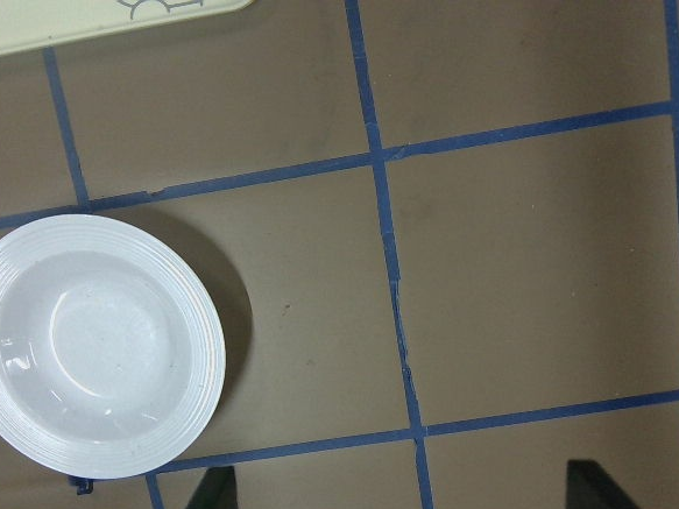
Is the white round plate near [105, 354] to the gripper's left or to its right?

left

